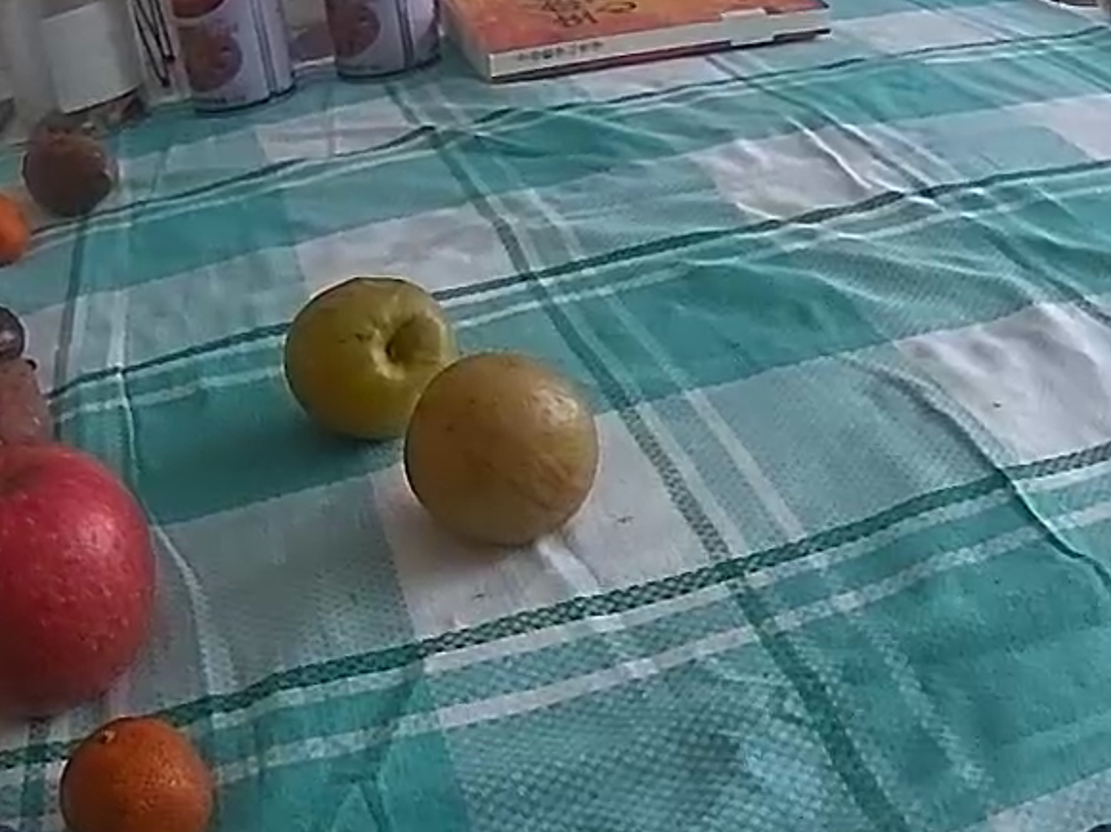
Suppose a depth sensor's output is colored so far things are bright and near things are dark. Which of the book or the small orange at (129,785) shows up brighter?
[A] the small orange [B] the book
[B] the book
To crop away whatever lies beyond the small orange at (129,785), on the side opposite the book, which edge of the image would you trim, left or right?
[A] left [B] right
[A] left
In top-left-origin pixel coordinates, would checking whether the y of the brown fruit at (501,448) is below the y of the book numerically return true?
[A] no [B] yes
[A] no
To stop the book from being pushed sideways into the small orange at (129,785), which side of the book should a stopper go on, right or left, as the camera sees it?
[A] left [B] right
[A] left
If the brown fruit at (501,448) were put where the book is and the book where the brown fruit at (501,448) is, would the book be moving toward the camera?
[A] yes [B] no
[A] yes
